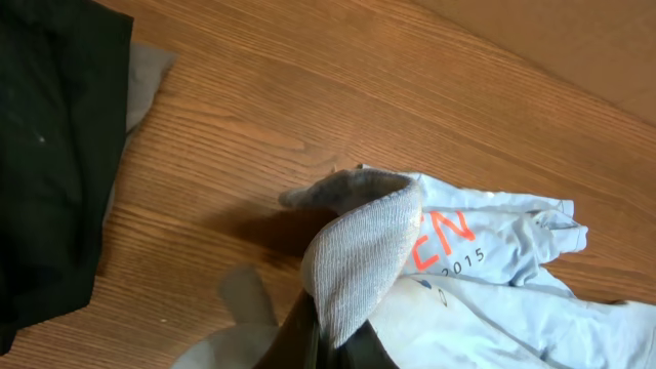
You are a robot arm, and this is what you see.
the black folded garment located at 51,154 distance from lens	22.2 centimetres
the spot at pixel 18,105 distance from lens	21.7 centimetres
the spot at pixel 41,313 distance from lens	23.7 centimetres
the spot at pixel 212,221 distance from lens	33.4 centimetres
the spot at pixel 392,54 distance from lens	43.6 centimetres
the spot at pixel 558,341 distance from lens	40.4 centimetres
